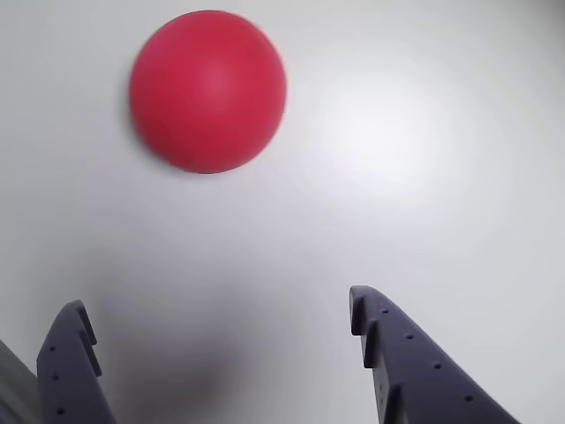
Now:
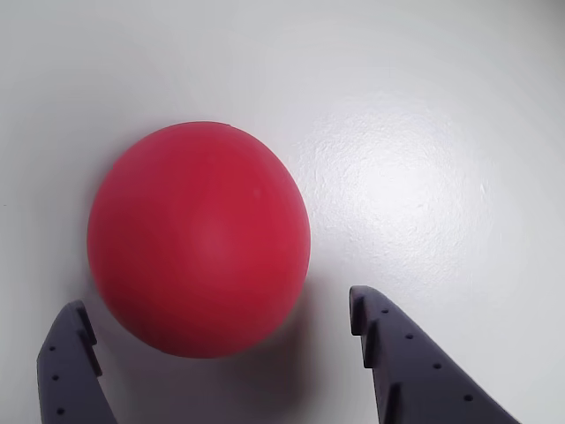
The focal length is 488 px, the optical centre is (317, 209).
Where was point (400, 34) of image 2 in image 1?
out of view
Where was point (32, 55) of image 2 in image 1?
out of view
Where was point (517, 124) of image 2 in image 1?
[451, 33]
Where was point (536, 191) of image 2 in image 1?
[469, 82]
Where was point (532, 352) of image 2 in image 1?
[478, 213]
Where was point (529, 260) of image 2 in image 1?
[466, 134]
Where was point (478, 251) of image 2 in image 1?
[422, 125]
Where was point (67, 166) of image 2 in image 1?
[105, 74]
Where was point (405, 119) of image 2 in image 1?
[361, 29]
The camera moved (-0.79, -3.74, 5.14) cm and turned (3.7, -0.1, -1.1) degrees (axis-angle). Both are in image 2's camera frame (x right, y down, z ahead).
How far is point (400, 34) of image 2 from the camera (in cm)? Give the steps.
In image 1: out of view, so can't triangulate
Estimated depth ≈ 16.1 cm
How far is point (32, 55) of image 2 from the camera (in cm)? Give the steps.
In image 1: out of view, so can't triangulate
Estimated depth ≈ 15.7 cm
